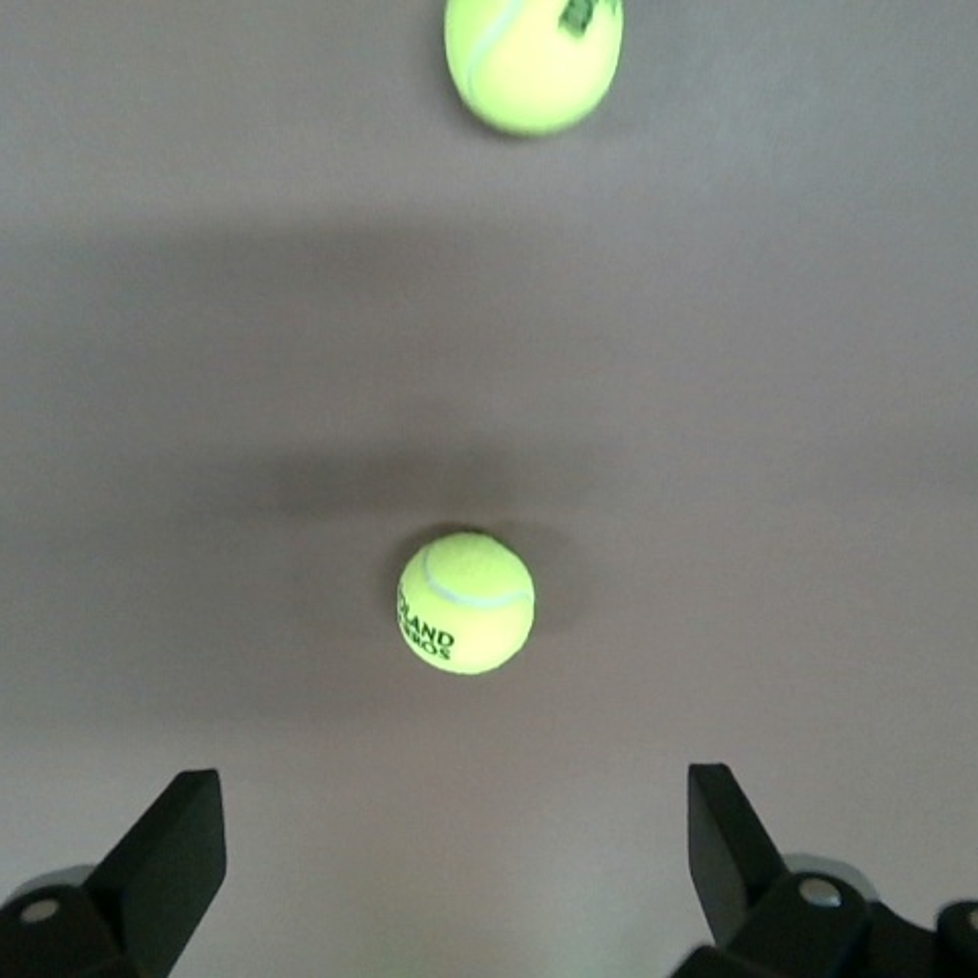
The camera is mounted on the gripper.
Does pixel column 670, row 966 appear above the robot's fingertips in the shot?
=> No.
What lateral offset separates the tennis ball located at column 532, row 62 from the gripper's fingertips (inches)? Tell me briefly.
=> Estimate: 0.8 inches right.
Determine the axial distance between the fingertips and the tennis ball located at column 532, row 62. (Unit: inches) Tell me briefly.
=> 5.4 inches forward.
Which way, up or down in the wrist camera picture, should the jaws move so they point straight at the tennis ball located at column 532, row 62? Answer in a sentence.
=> The answer is up.
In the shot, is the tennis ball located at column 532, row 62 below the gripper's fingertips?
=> No.
